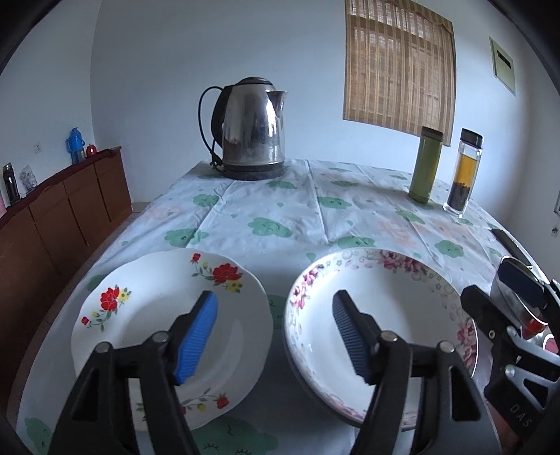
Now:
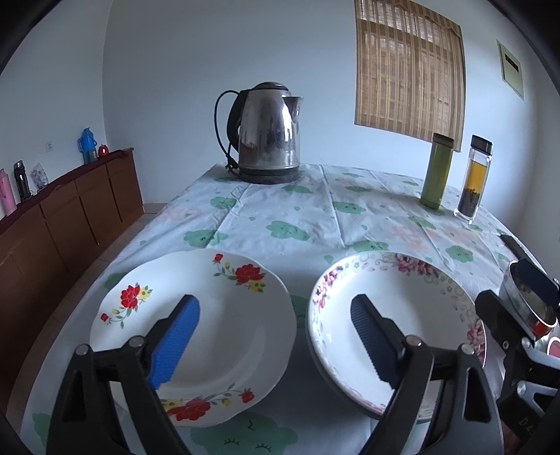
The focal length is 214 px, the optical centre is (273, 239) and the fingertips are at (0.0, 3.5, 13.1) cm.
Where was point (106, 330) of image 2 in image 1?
[86, 333]
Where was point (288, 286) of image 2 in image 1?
[266, 286]
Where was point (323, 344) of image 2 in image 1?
[301, 348]
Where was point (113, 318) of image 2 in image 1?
[93, 321]
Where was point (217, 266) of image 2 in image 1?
[195, 266]
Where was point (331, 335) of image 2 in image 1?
[311, 337]
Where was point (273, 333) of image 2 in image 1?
[250, 335]
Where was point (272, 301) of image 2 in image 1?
[249, 301]
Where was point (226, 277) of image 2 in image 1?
[204, 278]
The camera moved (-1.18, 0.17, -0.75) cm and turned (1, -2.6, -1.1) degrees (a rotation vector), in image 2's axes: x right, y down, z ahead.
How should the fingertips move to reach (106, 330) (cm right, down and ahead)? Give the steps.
Match in image 1: (86, 333)
Lens distortion: too large to triangulate
Estimated depth ≈ 13.0 cm
Right of the camera ≈ -14.5 cm
Down from the camera ≈ 7.8 cm
Offset = (right, down, depth) - fingertips = (-14.5, 7.8, 13.0) - (0.0, 3.5, 13.1) = (-14.5, 4.3, -0.1) cm
If I closed now, would that point be between the fingertips? no
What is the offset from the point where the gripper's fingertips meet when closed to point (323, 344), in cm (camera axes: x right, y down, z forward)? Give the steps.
Match in image 1: (301, 348)
Lens distortion: too large to triangulate
Estimated depth ≈ 13.7 cm
Right of the camera ≈ 3.5 cm
Down from the camera ≈ 7.5 cm
Offset = (right, down, depth) - fingertips = (3.5, 7.5, 13.7) - (0.0, 3.5, 13.1) = (3.5, 4.0, 0.6) cm
If I closed now, would that point be between the fingertips? no
